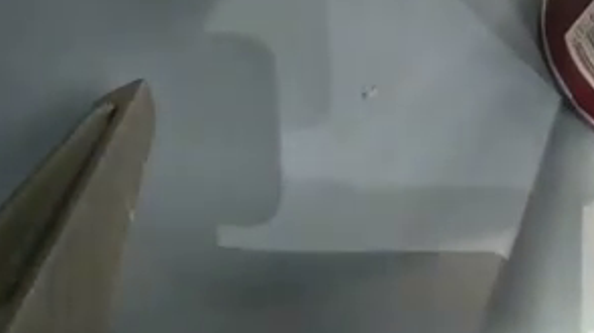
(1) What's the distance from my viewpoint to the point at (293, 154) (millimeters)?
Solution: Roughly 152 millimeters from the viewpoint.
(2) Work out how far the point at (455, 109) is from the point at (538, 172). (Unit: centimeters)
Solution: Just about 2.4 centimeters.
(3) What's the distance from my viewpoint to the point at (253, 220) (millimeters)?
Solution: Its depth is about 150 millimeters.
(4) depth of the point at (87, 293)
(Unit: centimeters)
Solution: Looks like 10.0 centimeters.
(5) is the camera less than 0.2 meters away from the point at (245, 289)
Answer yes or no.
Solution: yes
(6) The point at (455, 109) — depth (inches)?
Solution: About 6.0 inches.
